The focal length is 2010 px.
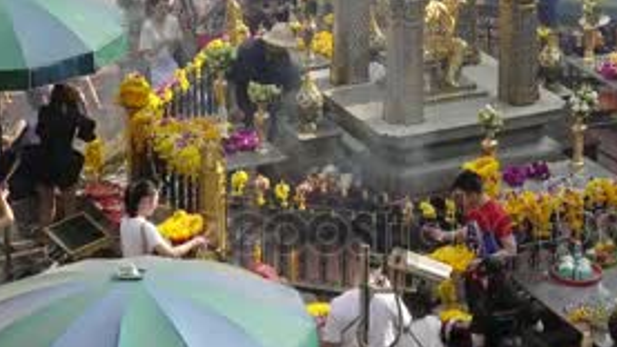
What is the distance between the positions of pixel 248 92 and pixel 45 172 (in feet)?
6.49

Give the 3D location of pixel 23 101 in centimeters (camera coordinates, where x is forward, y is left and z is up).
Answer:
(1933, 272, 69)

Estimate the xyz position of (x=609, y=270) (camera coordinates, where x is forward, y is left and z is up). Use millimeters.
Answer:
(14624, -2196, -709)

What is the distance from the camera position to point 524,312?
44.7 ft

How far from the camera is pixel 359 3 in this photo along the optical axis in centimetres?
1748

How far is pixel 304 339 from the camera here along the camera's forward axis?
10833 millimetres

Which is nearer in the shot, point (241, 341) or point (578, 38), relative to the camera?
point (241, 341)

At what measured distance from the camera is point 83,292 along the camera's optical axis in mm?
10635

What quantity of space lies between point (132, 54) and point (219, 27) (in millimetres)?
1294

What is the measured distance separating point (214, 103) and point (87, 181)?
164 centimetres

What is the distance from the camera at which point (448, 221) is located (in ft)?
47.9

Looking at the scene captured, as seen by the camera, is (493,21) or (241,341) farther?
(493,21)

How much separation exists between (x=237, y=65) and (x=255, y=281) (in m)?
6.35

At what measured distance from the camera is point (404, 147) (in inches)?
650

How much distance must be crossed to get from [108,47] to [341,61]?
285 centimetres

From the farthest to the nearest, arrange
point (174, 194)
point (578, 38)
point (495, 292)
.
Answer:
point (578, 38) → point (174, 194) → point (495, 292)

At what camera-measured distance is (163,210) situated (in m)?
16.1

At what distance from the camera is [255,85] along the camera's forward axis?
1681cm

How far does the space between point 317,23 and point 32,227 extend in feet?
12.9

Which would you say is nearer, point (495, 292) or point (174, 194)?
point (495, 292)

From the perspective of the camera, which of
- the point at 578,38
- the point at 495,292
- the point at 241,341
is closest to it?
the point at 241,341

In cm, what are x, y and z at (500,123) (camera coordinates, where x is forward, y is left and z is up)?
(1621, -155, 40)

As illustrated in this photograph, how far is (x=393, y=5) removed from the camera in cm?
1626
